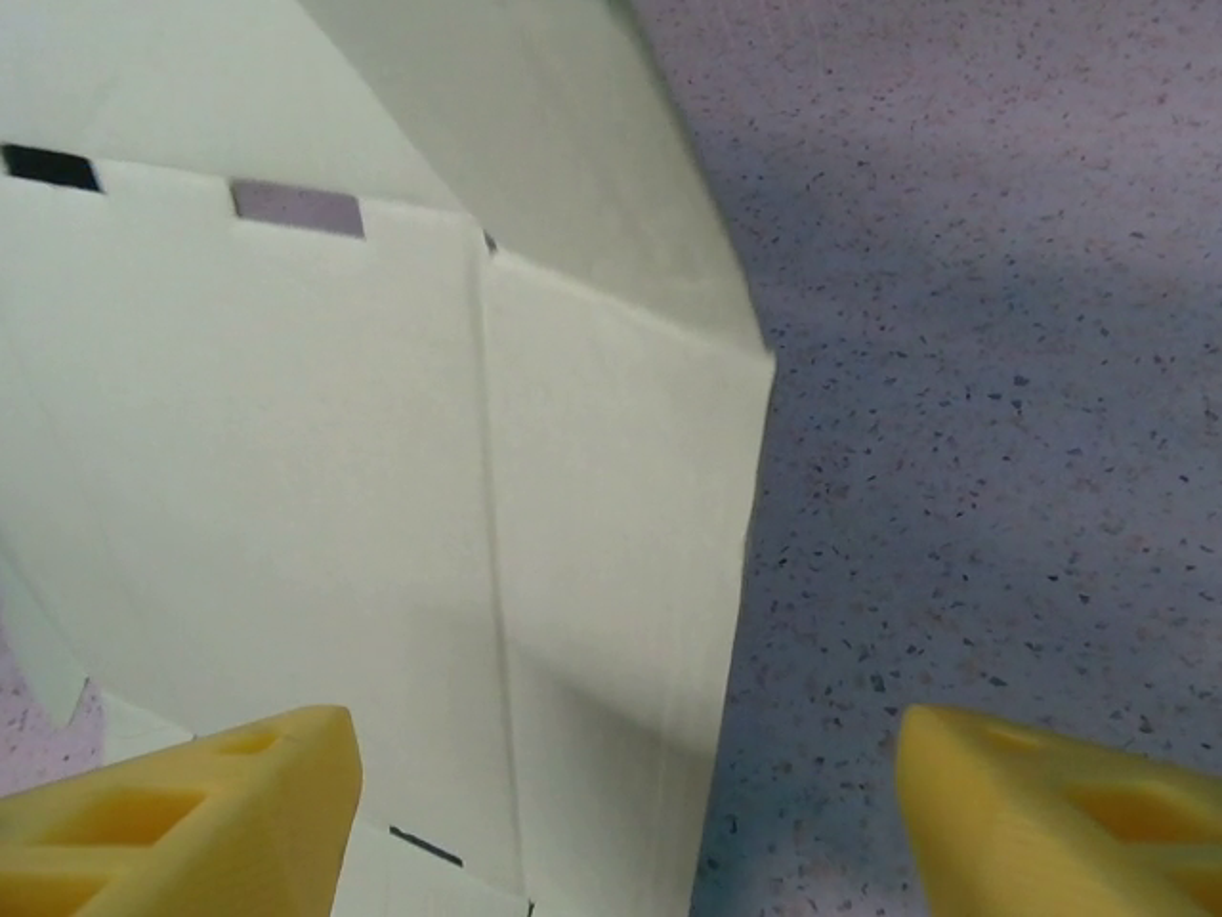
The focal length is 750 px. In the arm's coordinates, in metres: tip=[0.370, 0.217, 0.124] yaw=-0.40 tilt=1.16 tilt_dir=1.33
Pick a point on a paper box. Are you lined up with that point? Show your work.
Paper box: pixel (388, 363)
Going straight down, the gripper lands at: (787, 891)
Gap right in the image ≈ -0.019 m
Gap up in the image ≈ 0.040 m
Image right, in the arm's axes = (cos(yaw), sin(yaw)) = (cos(-0.40), sin(-0.40)) = (0.921, -0.389)
Image up, in the arm's axes = (-sin(yaw), cos(yaw)) = (0.389, 0.921)
Move = gap right × image right + gap up × image up = -0.019 × (0.921, -0.389) + 0.040 × (0.389, 0.921) = (-0.002, 0.044) m
Target = tip + move = (0.370, 0.217) + (-0.002, 0.044) = (0.368, 0.261) m
Length of the move = √((-0.002)² + 0.044²) = 0.044 m
Lined up (within 0.02 m)? 0.044 ≥ 0.02, so no
